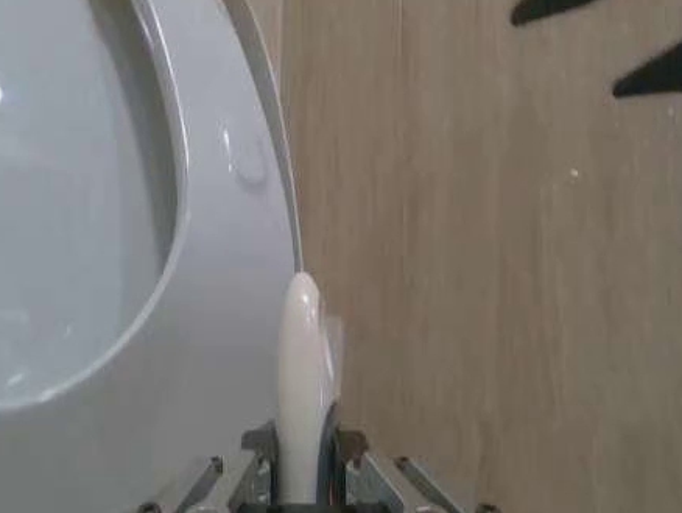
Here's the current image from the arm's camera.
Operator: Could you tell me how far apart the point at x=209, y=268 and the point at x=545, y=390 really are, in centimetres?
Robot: About 38.0 cm, straight-line.
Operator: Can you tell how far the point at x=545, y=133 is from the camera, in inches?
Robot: Maybe 21.9 in.
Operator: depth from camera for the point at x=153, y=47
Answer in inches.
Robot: It's roughly 13.1 in from the lens.
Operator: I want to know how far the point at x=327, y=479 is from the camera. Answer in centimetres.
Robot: Roughly 17.1 cm from the viewpoint.
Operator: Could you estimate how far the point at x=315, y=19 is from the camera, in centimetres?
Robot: I'd estimate 84.4 cm.
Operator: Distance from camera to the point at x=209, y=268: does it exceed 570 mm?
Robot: No
